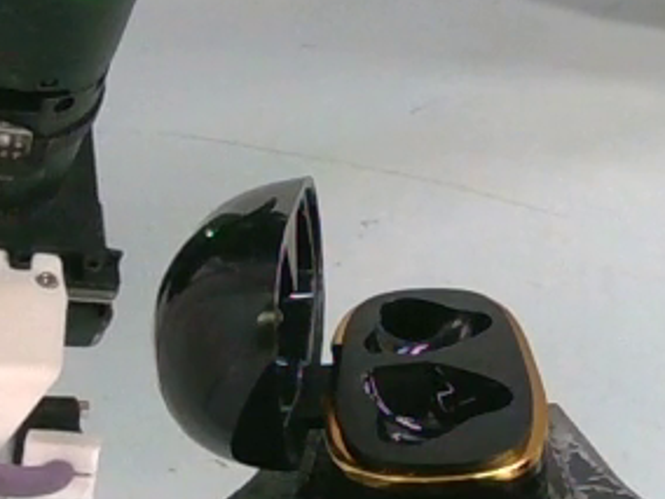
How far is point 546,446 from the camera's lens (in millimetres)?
104

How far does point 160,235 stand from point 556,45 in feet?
0.75

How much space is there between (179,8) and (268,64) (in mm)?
54

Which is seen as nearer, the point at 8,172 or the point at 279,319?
the point at 279,319

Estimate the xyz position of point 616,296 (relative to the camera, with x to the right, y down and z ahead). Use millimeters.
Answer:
(128, 21, 442)

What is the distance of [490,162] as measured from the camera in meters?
0.48

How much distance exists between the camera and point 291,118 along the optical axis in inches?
18.83

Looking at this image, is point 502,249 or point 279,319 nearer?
point 279,319

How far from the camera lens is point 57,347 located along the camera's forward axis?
0.29 metres

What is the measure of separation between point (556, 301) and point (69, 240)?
21.6 centimetres

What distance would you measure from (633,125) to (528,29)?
3.04 inches

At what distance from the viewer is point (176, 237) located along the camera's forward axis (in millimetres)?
438

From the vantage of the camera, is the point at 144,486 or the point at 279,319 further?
the point at 144,486

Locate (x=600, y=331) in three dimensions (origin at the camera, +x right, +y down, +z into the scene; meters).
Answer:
(0.118, 0.036, 0.431)

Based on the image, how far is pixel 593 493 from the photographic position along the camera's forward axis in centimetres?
9.7

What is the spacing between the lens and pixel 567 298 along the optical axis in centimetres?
43.8

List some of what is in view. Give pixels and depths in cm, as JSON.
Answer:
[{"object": "open charging case", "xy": [436, 418], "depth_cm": 10.6}]

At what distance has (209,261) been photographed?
107mm
